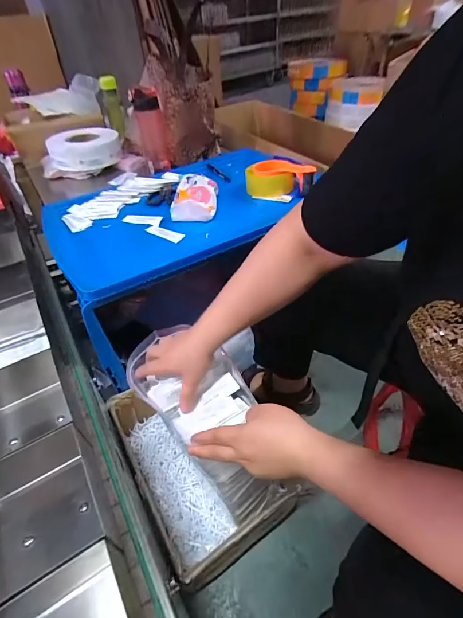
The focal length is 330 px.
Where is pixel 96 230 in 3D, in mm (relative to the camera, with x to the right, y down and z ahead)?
(-306, -177, 746)

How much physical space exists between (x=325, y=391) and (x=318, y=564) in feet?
1.225

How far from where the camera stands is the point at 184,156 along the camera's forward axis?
99.0cm

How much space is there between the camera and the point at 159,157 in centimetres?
100.1

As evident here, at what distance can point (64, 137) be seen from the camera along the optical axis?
3.485 feet

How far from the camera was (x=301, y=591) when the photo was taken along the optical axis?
1.957 feet

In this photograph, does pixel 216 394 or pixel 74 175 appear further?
pixel 74 175

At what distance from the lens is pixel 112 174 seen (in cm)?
107.6

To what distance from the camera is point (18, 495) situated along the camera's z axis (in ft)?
1.506

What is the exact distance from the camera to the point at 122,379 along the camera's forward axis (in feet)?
2.290

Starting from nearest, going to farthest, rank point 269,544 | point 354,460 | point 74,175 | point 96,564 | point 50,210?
point 354,460, point 96,564, point 269,544, point 50,210, point 74,175

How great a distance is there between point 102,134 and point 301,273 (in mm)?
1000

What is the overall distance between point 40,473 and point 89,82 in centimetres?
130.2

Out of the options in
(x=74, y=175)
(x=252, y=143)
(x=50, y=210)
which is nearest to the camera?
(x=50, y=210)

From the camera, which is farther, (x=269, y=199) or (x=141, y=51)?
(x=141, y=51)

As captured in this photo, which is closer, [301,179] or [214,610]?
[214,610]

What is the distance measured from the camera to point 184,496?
0.659m

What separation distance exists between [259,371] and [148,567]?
49.3cm

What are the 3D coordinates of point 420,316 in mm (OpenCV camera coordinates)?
(178, 7, 308)

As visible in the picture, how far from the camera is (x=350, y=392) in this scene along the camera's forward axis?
0.853 m

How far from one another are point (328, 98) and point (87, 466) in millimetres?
2232

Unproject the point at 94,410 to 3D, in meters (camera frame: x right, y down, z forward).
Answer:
(-0.235, 0.175, 0.566)

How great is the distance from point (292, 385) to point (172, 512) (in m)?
0.361
